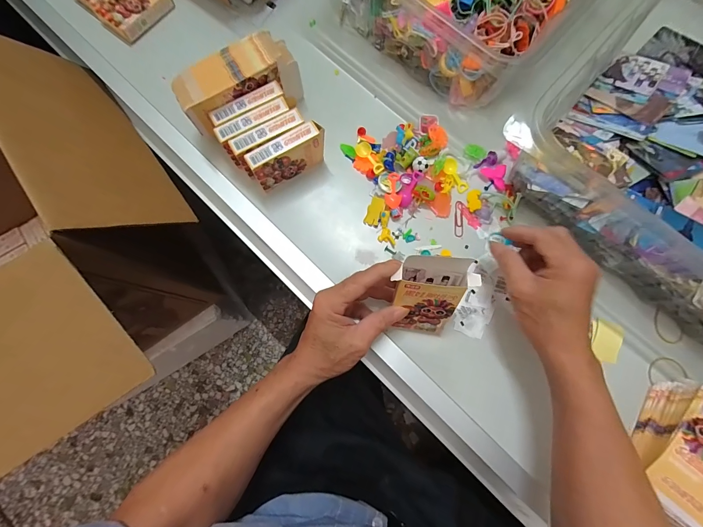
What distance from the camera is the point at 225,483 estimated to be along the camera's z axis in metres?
0.309

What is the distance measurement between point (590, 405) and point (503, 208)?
246mm

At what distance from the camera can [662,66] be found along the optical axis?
0.434m

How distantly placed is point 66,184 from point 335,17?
43.3 centimetres

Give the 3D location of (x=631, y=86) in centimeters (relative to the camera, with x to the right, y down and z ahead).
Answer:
(35.8, -22.8, 41.5)

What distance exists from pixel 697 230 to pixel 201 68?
1.917 feet

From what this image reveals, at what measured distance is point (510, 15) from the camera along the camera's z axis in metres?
0.385

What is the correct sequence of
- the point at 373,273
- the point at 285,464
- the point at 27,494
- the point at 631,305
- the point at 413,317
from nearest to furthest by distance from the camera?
the point at 373,273 → the point at 413,317 → the point at 631,305 → the point at 285,464 → the point at 27,494

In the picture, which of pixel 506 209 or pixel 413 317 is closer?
pixel 413 317

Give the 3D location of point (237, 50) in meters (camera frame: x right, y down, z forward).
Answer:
(-0.134, -0.252, 0.382)

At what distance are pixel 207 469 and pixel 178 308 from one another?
448 millimetres

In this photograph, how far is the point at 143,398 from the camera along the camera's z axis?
102.0 cm

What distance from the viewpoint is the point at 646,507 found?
0.248m

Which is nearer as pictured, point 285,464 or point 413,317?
point 413,317

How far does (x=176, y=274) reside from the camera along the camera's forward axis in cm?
67.9

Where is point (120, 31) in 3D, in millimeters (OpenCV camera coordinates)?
(-336, -338, 472)

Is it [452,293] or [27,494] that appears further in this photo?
[27,494]

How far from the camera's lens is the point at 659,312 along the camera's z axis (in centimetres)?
40.0

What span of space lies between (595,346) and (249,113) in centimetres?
49.9

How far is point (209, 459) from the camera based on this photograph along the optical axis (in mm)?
309

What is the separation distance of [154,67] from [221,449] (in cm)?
53.3

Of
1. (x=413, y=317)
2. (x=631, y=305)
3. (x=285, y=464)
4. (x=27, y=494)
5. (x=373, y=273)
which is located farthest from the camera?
(x=27, y=494)

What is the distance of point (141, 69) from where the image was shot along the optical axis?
1.583 ft
